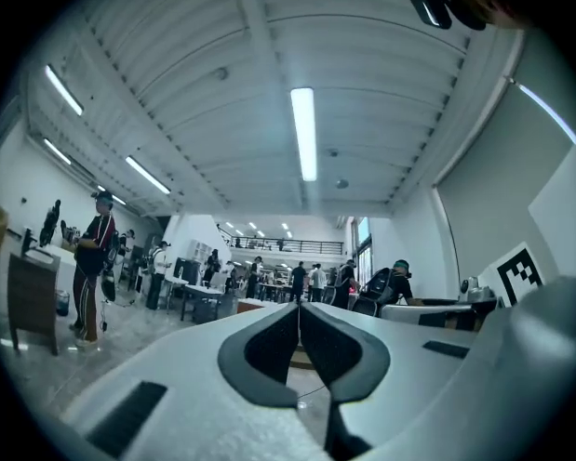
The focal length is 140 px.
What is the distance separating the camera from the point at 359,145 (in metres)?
1.515

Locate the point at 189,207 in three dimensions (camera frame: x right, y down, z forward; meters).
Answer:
(-2.790, -0.653, 3.510)

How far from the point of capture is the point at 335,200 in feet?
8.885

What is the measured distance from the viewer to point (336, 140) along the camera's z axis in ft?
5.000

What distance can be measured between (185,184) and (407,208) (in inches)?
169.91

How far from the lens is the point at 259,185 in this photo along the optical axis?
253.5 centimetres

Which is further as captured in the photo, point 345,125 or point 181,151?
point 181,151

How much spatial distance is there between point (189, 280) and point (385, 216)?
4.641 metres

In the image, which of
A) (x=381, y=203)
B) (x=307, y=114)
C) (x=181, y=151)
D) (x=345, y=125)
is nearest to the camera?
(x=307, y=114)

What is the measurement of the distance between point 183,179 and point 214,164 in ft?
3.213

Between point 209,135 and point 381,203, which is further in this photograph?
point 381,203

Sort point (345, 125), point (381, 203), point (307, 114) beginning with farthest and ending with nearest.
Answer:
point (381, 203) → point (345, 125) → point (307, 114)

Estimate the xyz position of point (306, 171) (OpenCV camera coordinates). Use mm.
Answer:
(233, -753, 1699)

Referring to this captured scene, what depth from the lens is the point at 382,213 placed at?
2450mm

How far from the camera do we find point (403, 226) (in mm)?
2058

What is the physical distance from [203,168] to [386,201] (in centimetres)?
353.1

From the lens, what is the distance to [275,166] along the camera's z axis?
207.5 centimetres

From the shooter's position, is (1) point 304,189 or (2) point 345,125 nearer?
(2) point 345,125

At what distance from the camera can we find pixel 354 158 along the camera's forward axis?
5.639ft

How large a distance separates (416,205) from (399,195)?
0.426 m

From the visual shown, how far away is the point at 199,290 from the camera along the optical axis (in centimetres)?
223.2

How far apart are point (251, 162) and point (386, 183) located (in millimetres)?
2249

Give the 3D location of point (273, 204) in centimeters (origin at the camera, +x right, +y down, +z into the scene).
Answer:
(-32.4, -55.8, 301.7)
